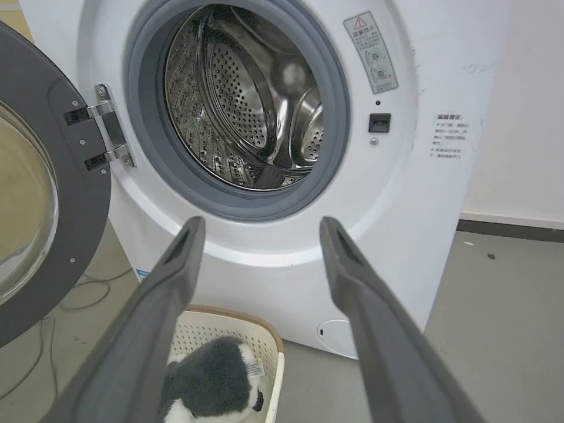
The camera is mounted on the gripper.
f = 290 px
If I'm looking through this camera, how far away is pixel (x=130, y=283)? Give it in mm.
818 mm
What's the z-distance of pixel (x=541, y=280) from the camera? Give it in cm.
72.9 cm
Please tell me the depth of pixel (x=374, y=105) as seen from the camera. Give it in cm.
32.5 cm
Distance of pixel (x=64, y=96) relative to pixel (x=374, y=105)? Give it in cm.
41.1 cm
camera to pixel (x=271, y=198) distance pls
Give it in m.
0.463 m
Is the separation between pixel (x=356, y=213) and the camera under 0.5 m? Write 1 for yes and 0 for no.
1
